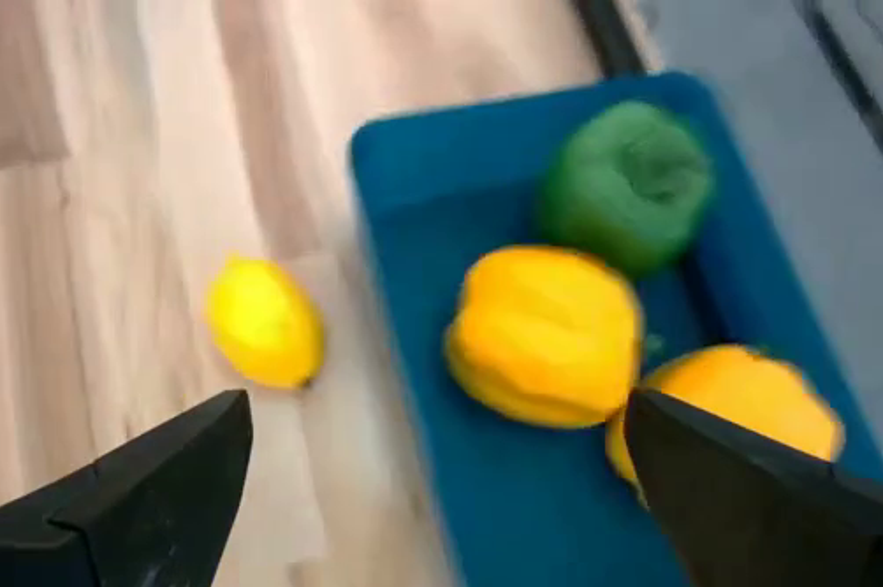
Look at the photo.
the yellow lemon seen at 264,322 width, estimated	2.4 inches
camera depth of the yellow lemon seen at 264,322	9.8 inches
